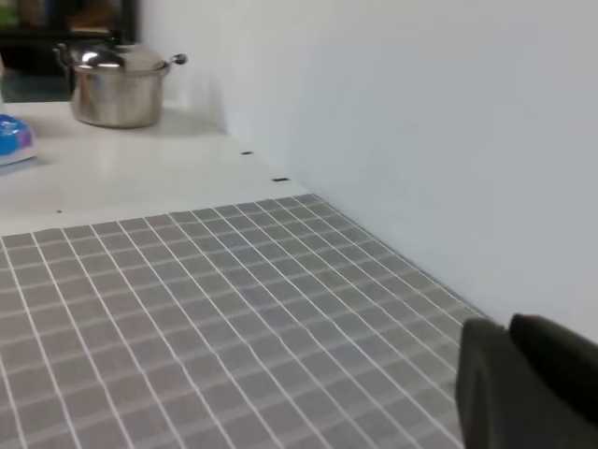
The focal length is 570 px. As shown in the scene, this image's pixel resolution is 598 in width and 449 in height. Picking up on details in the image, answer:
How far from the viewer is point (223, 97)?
128.3 centimetres

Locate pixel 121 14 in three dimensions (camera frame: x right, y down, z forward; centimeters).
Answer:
(-48.5, -65.1, 165.5)

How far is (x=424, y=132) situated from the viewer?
0.793m

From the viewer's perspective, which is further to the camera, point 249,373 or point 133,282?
point 133,282

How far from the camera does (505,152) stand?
27.13 inches

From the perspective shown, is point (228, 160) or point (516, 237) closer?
point (516, 237)

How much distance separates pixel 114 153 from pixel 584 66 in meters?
0.807

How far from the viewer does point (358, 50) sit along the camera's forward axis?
0.878 meters

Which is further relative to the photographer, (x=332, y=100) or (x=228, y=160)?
(x=228, y=160)

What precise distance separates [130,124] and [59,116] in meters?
0.154

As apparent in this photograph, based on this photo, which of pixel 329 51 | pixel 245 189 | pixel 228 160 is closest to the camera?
pixel 329 51

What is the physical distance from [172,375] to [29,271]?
0.255m

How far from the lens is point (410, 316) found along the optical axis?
0.723m

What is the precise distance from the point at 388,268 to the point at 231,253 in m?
0.228

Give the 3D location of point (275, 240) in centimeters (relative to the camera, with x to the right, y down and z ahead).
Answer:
(-2.1, 0.1, 85.4)

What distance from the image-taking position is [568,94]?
2.005 feet

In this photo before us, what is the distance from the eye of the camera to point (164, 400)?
1.758 feet

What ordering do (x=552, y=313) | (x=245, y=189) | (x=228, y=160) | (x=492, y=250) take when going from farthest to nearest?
(x=228, y=160)
(x=245, y=189)
(x=492, y=250)
(x=552, y=313)

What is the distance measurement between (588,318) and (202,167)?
2.327ft

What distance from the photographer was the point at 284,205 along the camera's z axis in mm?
979

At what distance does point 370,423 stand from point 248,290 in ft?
0.800

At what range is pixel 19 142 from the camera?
99.7 centimetres

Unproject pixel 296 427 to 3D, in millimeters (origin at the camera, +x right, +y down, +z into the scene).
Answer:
(7, 173, 530)
